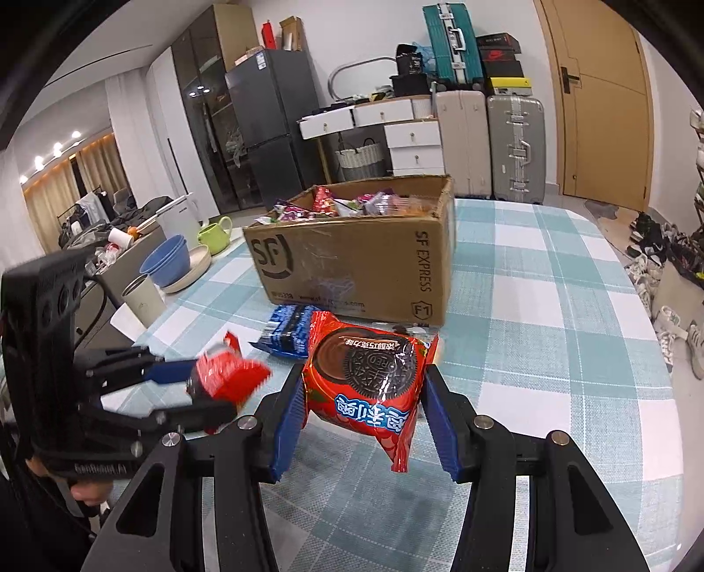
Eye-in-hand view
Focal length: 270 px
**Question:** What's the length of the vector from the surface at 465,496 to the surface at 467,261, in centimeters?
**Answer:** about 29.4 centimeters

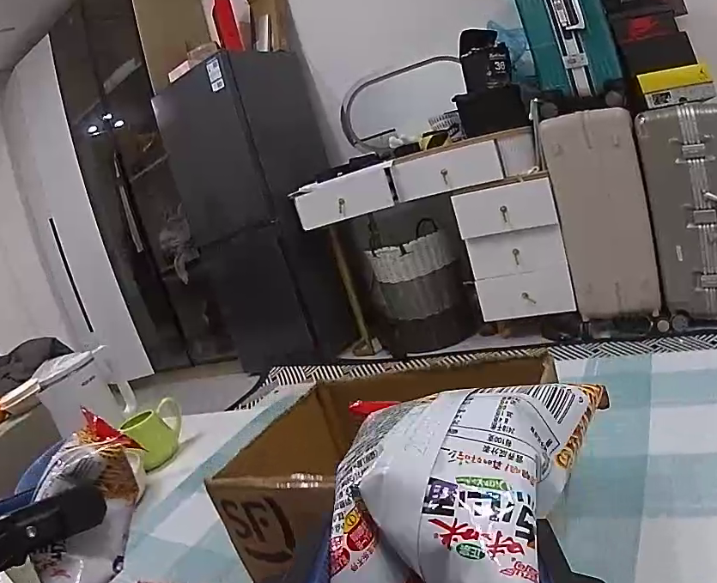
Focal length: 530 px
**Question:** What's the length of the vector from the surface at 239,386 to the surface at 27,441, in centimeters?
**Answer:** about 162.9 centimeters

